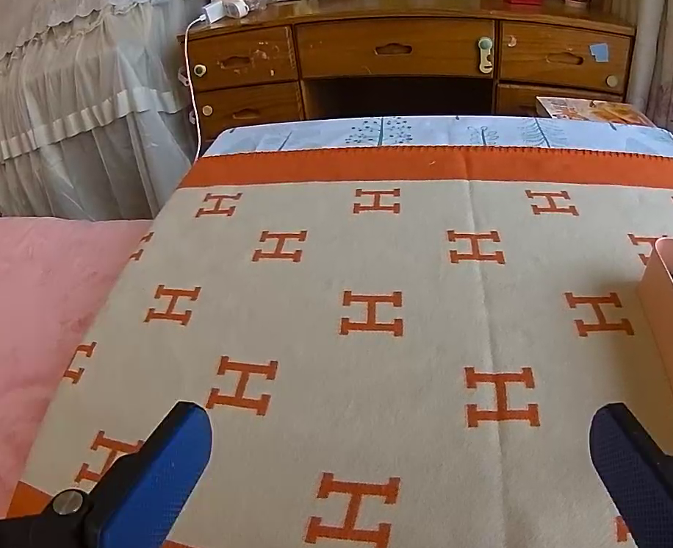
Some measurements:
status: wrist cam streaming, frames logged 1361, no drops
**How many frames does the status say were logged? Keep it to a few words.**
1361 frames

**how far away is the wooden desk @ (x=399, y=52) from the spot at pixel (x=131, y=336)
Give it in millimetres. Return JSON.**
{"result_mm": 919}

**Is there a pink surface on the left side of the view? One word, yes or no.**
yes

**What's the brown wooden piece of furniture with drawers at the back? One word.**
desk

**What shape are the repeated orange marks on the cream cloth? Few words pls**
like a letter H

